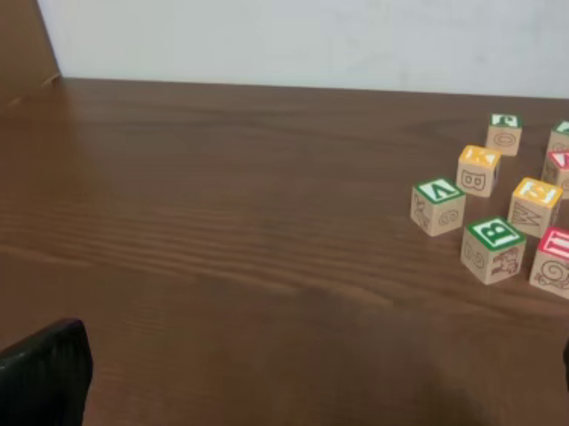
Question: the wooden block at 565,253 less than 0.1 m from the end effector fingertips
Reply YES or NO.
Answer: NO

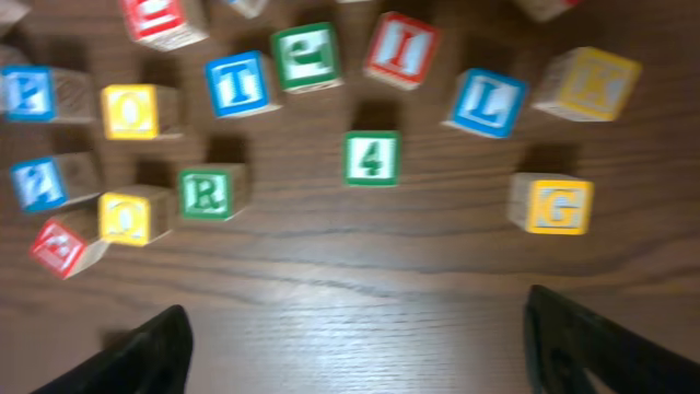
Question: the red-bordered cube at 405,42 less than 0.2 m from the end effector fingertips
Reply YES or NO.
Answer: YES

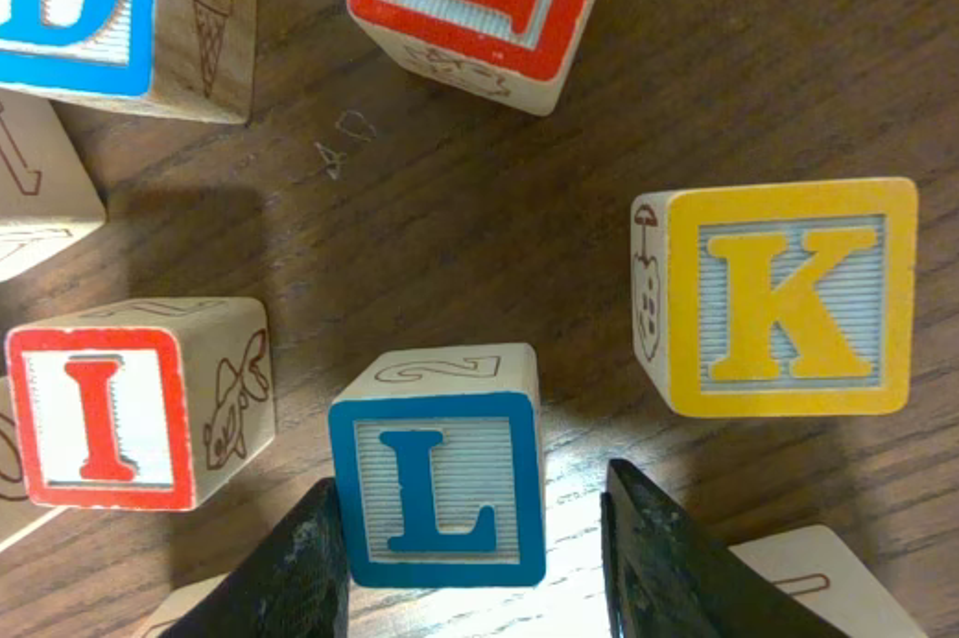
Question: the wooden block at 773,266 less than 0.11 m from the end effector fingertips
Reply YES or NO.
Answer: YES

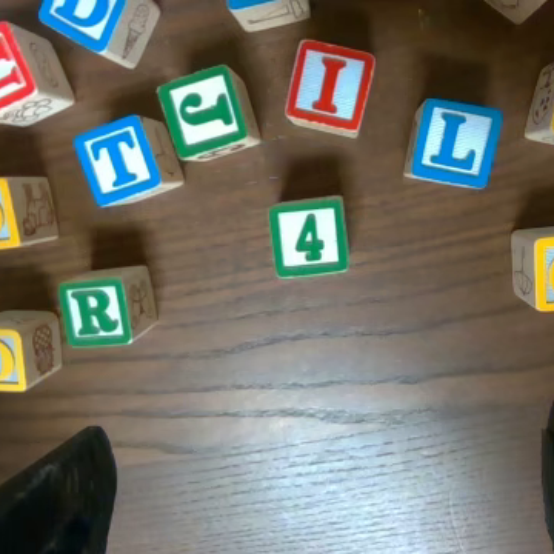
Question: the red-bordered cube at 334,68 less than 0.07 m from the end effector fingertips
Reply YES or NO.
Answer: NO

